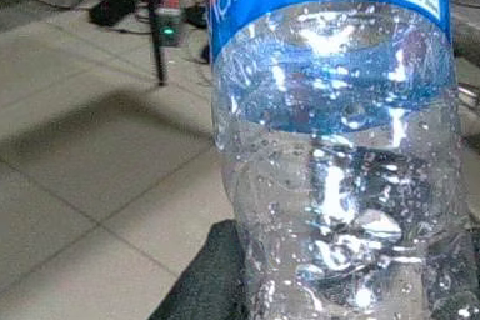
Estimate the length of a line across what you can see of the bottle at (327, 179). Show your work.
Real size ≈ 4.2 cm
Endpoints: (225, 188), (460, 169)
Apparent size = √((460 − 225)² + (188 − 169)²) = 236 px
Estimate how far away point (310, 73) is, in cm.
8.3
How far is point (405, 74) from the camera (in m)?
0.084
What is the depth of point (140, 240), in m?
1.061
